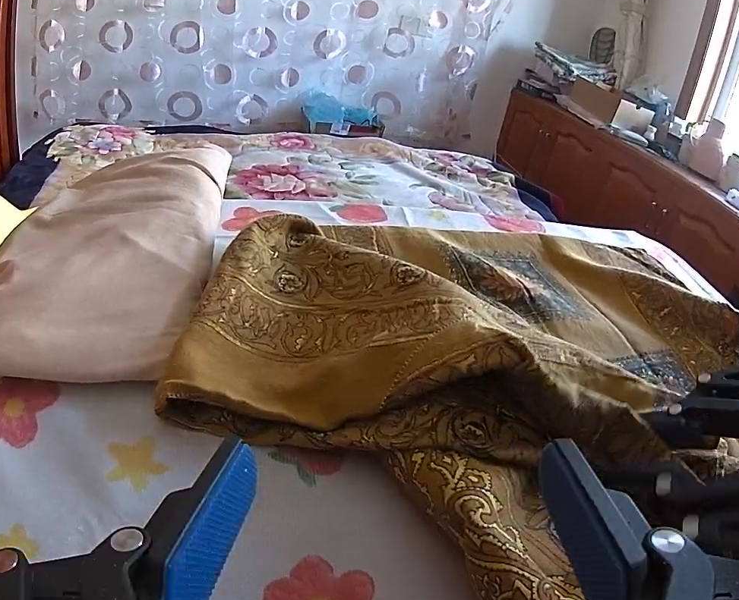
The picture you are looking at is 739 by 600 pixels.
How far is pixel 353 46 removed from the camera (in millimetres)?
1887

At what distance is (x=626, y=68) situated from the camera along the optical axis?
181.2cm

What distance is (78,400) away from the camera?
0.658 ft

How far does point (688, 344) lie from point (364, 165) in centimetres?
112.0

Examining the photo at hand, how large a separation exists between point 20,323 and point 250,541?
0.553 ft

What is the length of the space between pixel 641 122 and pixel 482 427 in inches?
77.76

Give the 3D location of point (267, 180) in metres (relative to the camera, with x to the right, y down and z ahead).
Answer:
(-0.249, -0.293, 1.106)

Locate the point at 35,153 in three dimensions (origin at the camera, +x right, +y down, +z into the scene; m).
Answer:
(-0.871, -0.394, 0.955)

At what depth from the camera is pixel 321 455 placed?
0.20 meters

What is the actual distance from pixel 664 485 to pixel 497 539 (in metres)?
0.06

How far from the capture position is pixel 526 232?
468 millimetres

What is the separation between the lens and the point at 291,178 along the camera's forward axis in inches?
45.17

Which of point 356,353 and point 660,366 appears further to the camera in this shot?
point 660,366

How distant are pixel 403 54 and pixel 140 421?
2.13m

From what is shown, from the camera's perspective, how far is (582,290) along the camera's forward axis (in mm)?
374

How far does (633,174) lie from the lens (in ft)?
5.02

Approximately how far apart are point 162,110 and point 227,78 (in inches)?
12.27

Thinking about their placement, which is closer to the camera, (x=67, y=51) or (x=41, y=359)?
(x=41, y=359)

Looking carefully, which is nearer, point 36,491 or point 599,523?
point 599,523

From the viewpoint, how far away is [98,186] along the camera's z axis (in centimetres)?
31.8

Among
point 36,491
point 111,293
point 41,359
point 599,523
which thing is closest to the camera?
point 599,523

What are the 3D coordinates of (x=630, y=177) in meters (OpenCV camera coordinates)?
(0.982, -0.484, 1.549)

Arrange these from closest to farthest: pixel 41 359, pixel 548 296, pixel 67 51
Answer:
pixel 41 359
pixel 548 296
pixel 67 51
